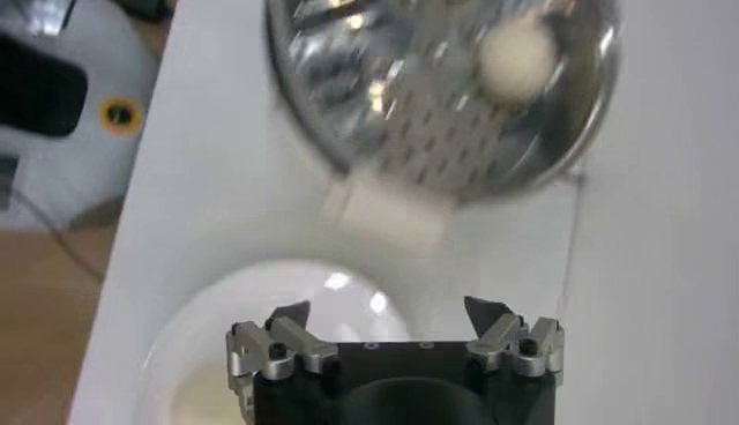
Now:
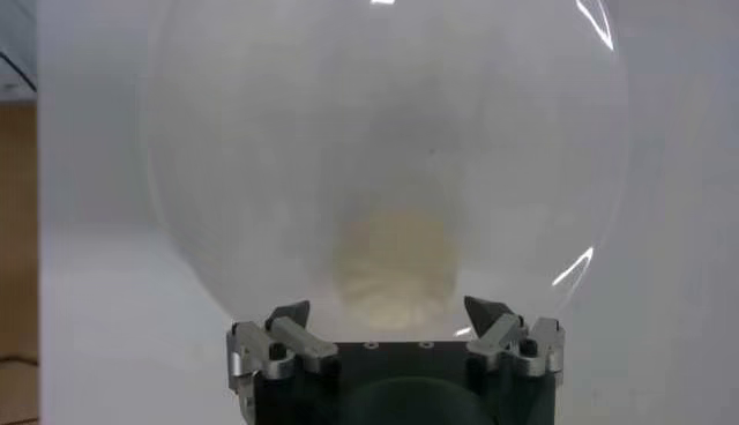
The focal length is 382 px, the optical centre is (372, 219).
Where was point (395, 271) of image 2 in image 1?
out of view
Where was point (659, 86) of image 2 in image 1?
hidden
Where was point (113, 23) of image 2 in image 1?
[129, 331]
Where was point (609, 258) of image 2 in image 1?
out of view
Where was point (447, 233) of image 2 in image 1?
out of view
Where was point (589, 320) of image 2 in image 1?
out of view
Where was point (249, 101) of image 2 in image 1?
[194, 375]
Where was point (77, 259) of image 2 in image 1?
out of view
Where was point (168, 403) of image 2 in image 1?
out of view
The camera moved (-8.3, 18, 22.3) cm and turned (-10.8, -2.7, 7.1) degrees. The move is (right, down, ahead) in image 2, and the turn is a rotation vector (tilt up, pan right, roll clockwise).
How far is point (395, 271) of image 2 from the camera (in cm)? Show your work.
In image 1: out of view, so can't triangulate
Estimated depth ≈ 25.9 cm
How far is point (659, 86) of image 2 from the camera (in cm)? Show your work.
In image 1: hidden, so can't triangulate
Estimated depth ≈ 30.5 cm
